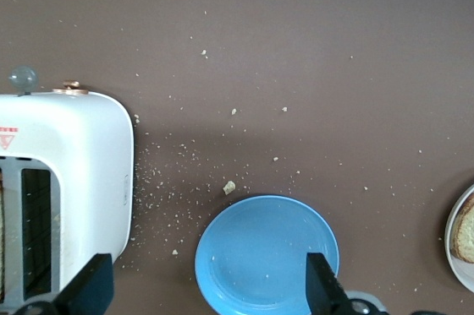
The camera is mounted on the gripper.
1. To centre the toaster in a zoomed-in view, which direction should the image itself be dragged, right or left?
right
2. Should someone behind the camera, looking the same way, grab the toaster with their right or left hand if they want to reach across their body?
right
